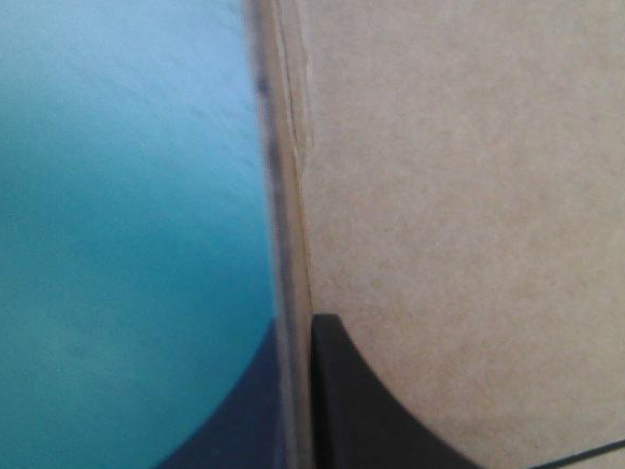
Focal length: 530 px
How far do you reckon the surface at (x=227, y=436) is from the surface at (x=277, y=398)?
=> 0.5 inches
What's the depth to the surface at (x=363, y=422)?
[A] 19.6 inches
[B] 5.6 inches
[C] 3.0 inches
[D] 10.5 inches
=> C
how far past the surface at (x=227, y=436) is the surface at (x=267, y=356), depth-wise
[A] 0.9 inches
[B] 2.0 inches
[C] 0.4 inches
=> A
Straight-line distance, the surface at (x=267, y=356) to the surface at (x=223, y=443)?
[A] 1.0 inches
[B] 1.6 inches
=> A
Estimate the distance from the camera to the surface at (x=223, y=443).
[A] 23.5 inches
[B] 5.7 inches
[C] 11.6 inches
[D] 2.8 inches
=> D
Give me the depth of the surface at (x=235, y=467).
[A] 5.3 inches
[B] 3.7 inches
[C] 2.6 inches
[D] 1.8 inches
=> C
How much distance separates the camera from the surface at (x=277, y=398)?
[A] 3.3 inches
[B] 6.6 inches
=> A
Give the 3D distance separating the surface at (x=235, y=467) and the surface at (x=363, y=422).
[A] 0.8 inches
[B] 1.6 inches
=> A
